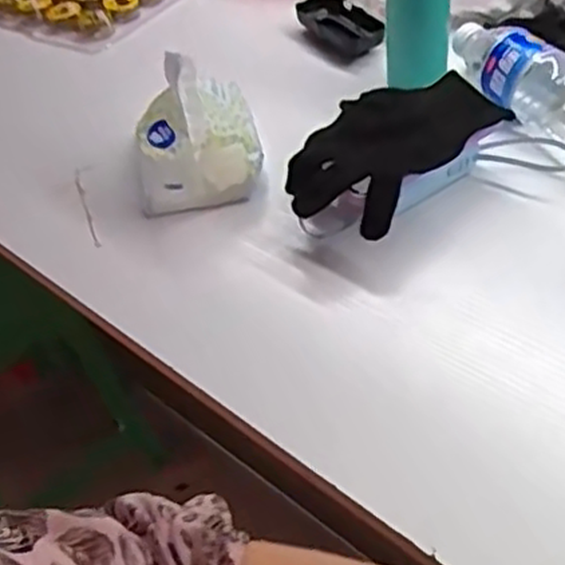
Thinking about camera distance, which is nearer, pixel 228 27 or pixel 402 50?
pixel 402 50

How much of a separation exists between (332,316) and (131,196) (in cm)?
19.9

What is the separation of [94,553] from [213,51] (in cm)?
73.1

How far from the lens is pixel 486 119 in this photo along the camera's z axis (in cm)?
63.5

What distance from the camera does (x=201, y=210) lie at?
2.181 ft

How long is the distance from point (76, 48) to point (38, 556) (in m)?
0.777

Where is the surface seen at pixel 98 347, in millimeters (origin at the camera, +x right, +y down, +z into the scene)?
(-260, 93, 1124)

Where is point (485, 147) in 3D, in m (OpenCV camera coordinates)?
(0.166, -0.109, 0.651)

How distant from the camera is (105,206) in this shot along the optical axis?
67.9cm

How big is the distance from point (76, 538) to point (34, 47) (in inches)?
30.67

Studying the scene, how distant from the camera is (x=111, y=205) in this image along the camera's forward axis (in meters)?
0.679

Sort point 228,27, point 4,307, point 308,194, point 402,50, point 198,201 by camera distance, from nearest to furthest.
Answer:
point 308,194 → point 198,201 → point 402,50 → point 228,27 → point 4,307

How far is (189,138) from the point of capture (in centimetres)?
65.2

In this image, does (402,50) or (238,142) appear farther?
(402,50)

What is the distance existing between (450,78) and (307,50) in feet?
0.862

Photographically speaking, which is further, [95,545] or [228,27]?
[228,27]

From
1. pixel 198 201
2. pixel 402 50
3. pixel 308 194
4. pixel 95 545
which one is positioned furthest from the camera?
pixel 402 50

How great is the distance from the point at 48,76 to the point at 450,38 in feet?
1.641

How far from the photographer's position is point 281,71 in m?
0.869

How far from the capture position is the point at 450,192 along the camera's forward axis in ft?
2.122

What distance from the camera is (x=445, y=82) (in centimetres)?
67.0

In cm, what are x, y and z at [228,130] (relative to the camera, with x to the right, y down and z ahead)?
(-4.4, -12.4, 66.1)

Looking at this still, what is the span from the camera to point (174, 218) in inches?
26.15
